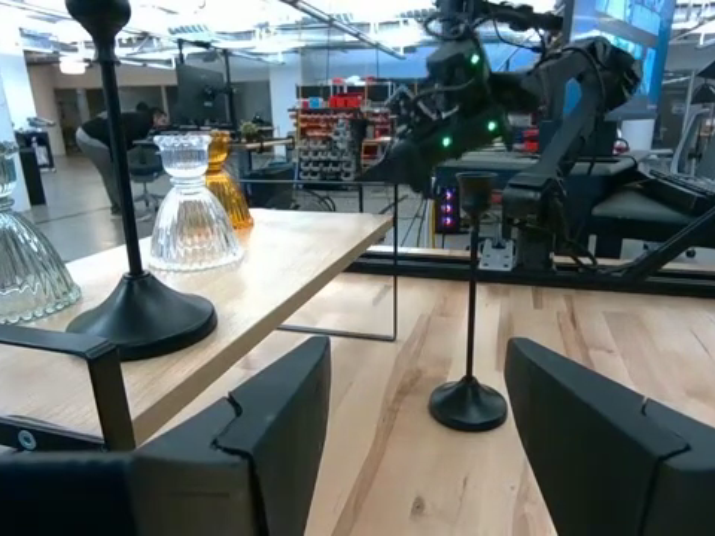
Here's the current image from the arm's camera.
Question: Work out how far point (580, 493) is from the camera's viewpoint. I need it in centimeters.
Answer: Close to 7.4 centimeters.

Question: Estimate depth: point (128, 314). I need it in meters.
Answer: Depth: 0.247 meters.

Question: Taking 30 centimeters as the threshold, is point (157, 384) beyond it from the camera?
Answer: no

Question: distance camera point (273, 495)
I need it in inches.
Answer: Somewhere near 2.7 inches.

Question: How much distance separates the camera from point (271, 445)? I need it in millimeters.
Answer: 66 millimeters or so.

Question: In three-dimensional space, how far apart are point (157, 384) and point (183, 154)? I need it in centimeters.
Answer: Roughly 20.0 centimeters.

